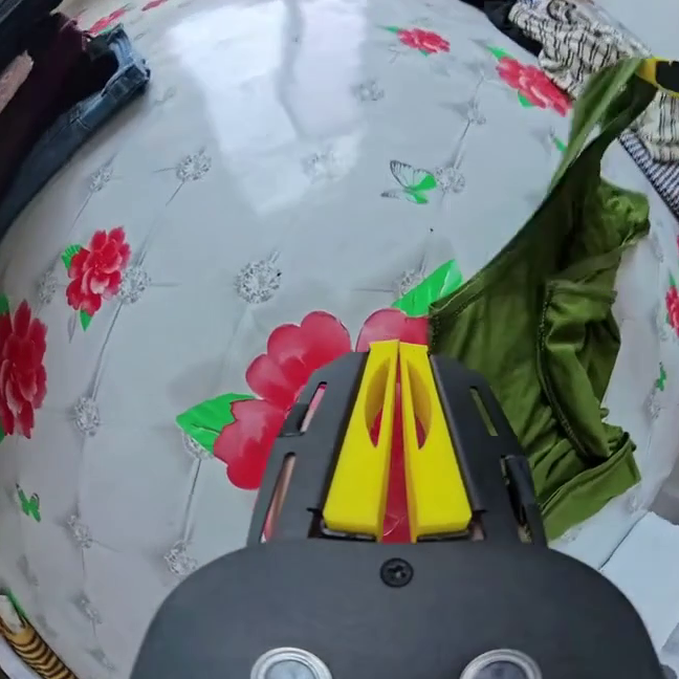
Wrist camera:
3D dist the spot at pixel [353, 243] to the spot at pixel [453, 313] (meters): 0.10
farthest of the spot at pixel [302, 106] and the spot at pixel [456, 328]: spot at pixel [302, 106]
Euclidean distance the spot at pixel [302, 106] to the spot at pixel [598, 358] (meters): 0.41
line length the spot at pixel [321, 131] to the spot at pixel [456, 328] (meters): 0.23
